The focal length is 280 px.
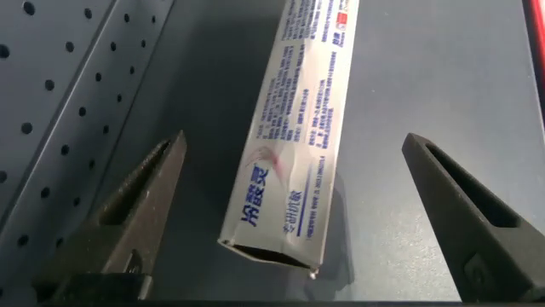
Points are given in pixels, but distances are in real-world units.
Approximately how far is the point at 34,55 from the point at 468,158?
24.3 centimetres

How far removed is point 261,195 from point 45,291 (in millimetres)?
72

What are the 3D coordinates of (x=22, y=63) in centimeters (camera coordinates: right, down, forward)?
(-11.2, -4.2, 12.4)

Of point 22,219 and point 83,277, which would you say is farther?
point 22,219

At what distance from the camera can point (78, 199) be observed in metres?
0.168

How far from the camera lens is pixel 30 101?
5.09 inches

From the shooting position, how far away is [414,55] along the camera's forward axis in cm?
20.5

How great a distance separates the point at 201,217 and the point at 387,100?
0.148m

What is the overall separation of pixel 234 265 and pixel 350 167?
0.301 ft

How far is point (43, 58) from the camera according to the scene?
0.133m

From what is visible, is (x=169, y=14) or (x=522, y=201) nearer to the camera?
(x=522, y=201)

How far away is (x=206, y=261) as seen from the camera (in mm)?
163

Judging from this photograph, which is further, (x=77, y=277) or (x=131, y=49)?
(x=131, y=49)

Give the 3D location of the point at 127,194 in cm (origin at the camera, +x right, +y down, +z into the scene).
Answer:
(-4.5, 1.1, 8.6)

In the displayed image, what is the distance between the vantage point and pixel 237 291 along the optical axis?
15.7 cm

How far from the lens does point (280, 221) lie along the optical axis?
109 millimetres

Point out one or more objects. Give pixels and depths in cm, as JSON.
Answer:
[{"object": "box", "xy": [298, 128], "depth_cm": 12.1}]

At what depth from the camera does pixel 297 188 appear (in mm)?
114
